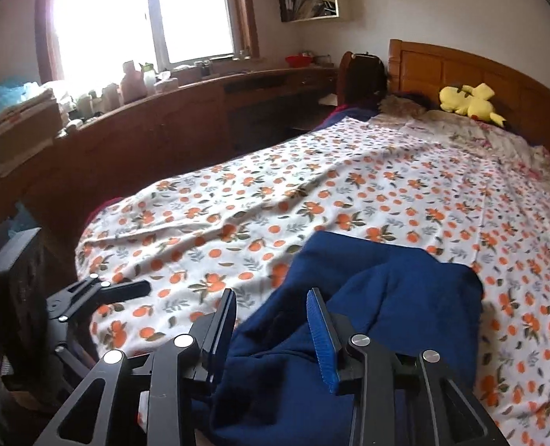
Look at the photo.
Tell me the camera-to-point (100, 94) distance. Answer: 35.0 inches.
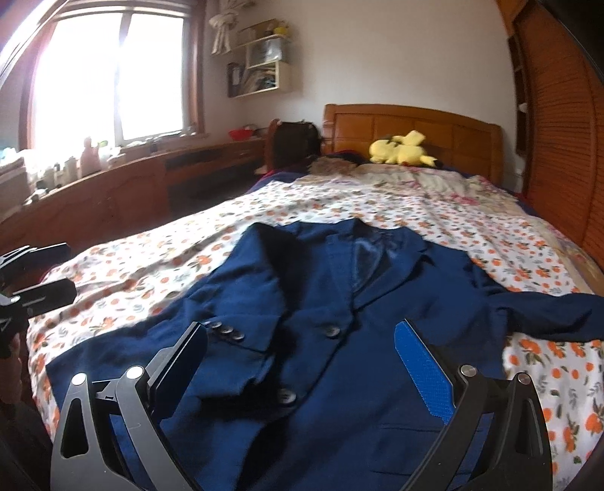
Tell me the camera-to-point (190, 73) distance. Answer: 53.0 inches.
